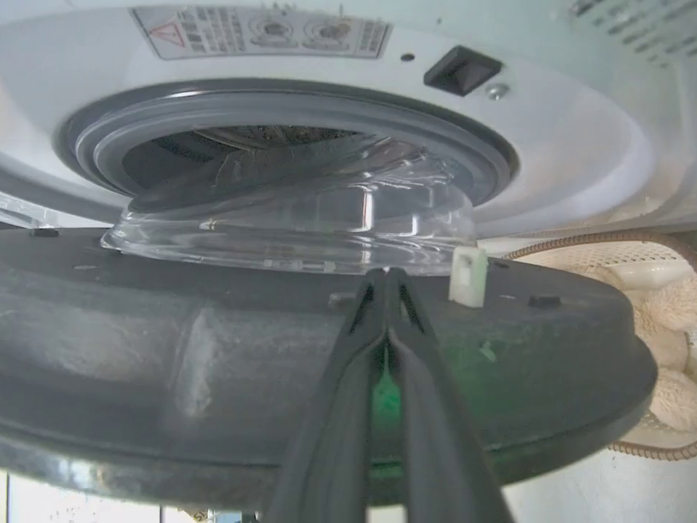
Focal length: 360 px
Q1. Depth to the spot at <646, 240>, please. Report lengths in m. Number only.
A1. 0.356

Q2. how far apart the spot at <565, 489> and the spot at <633, 281>
Report lengths in m. Number only.
A2. 0.384

Q3. What's the camera depth reading for the spot at <565, 489> in m? Number only.
A3. 0.573

Q4. Looking at this photo, would you say the spot at <633, 281> is nearer to the camera than the spot at <689, 325>? Return a boolean.
A4. False

Q5. Check if the spot at <19, 192> is closer to camera than the spot at <681, 446>. Return a boolean.
A5. True

Q6. What depth would a depth sensor at the camera report for the spot at <695, 415> in m? Number only.
A6. 0.336

Q7. Find the real distance, not the image one, between the spot at <681, 446> and the spot at <689, 325>. Report lengths in m. Number only.
A7. 0.136

